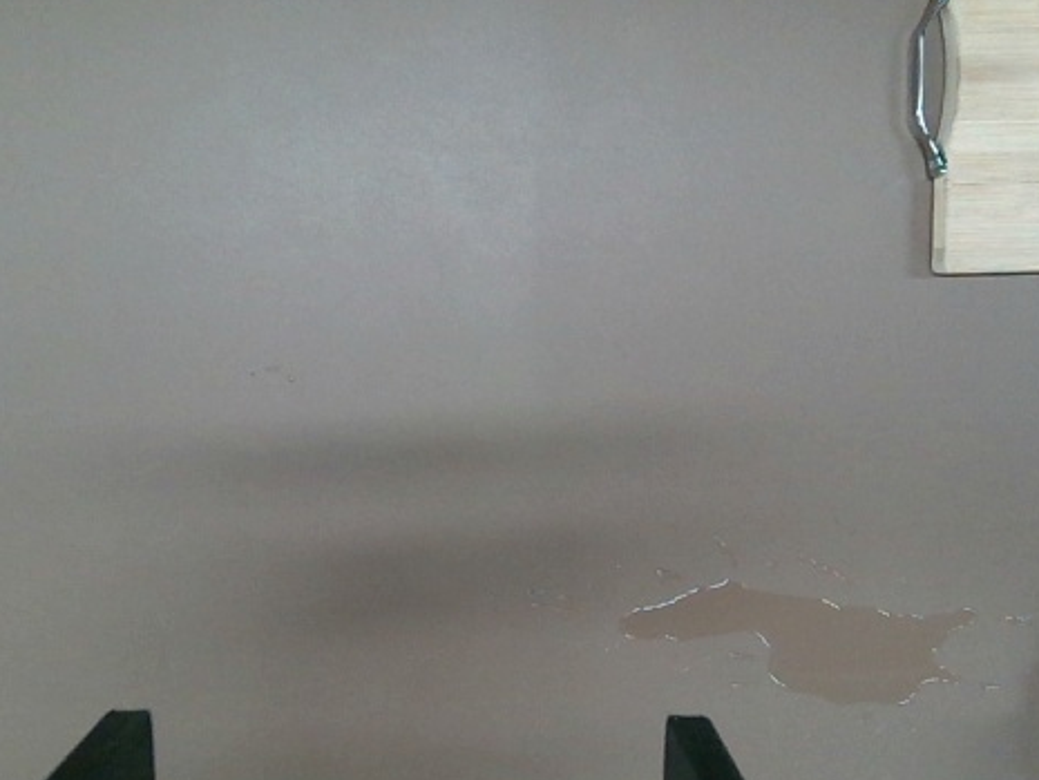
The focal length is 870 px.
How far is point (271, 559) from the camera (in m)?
0.556
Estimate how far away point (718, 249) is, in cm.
53.8
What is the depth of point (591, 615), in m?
0.570
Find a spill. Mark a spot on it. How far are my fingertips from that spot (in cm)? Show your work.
Where the fingertips would meet: at (412, 735), depth ≈ 16.4 cm
Spill: at (834, 653), depth ≈ 57.9 cm
Ahead = object depth − fingertip depth = 57.9 − 16.4 = 41.5 cm
Right of the fingertips ≈ 25.7 cm
Down from the fingertips ≈ 10.3 cm
Total distance = √(ahead² + right² + down²) = √(41.5² + 25.7² + 10.3²) = 49.9 cm
